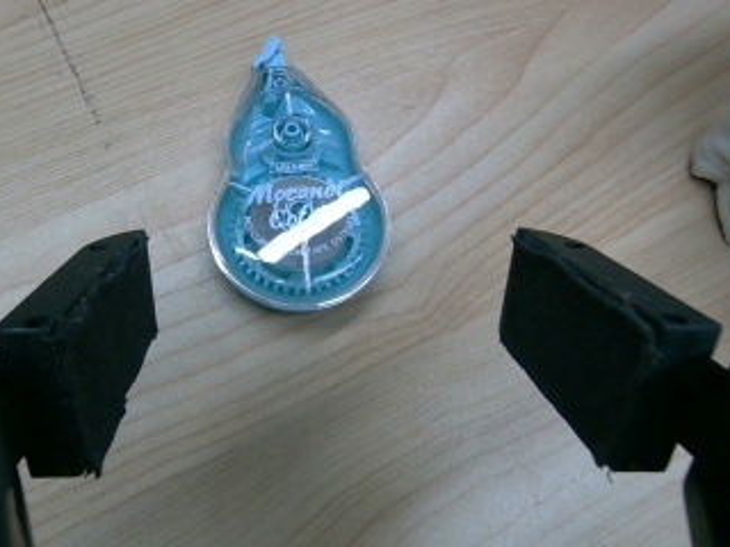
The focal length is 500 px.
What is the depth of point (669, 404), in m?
0.07
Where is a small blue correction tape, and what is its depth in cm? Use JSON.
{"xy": [297, 215], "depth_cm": 13.7}
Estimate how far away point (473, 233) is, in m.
0.15
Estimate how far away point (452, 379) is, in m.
0.14
